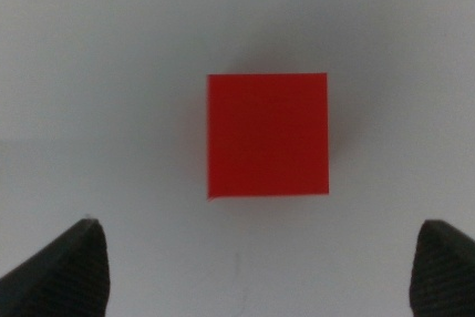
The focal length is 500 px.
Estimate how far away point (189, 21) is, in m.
0.26
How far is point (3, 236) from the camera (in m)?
0.25
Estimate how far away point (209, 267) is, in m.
0.25
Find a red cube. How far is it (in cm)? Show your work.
Pixel: (268, 108)
Opposite edges: (207, 137), (327, 134)
Span in pixels = sqrt((327 - 207)^2 + (137 - 134)^2) = 120 px
Physical span: about 5.0 cm
Depth = focal length * physical span / span in pixels = 500 * 5.0 / 120 = 20.8 cm
